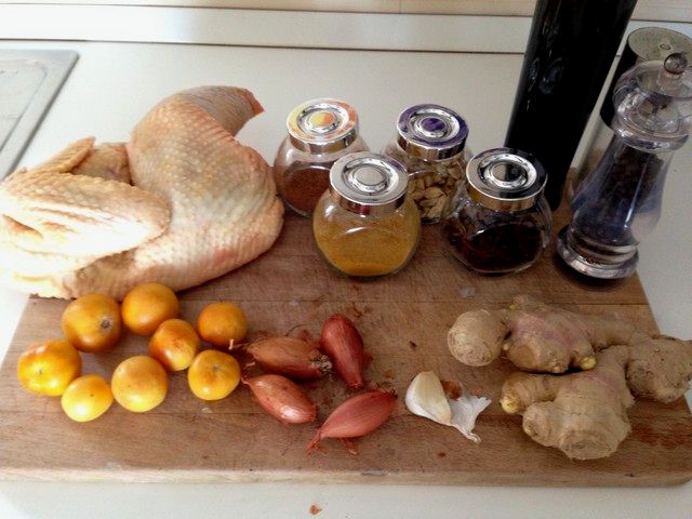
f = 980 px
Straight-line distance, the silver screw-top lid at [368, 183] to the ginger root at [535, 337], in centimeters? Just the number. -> 12.9
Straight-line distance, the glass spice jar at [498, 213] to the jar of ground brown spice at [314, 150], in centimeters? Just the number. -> 11.9
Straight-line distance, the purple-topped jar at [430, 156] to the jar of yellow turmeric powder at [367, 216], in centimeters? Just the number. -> 6.4
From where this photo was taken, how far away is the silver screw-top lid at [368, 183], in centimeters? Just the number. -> 56.3
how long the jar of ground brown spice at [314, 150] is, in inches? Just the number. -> 2.9
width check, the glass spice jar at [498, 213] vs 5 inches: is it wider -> no
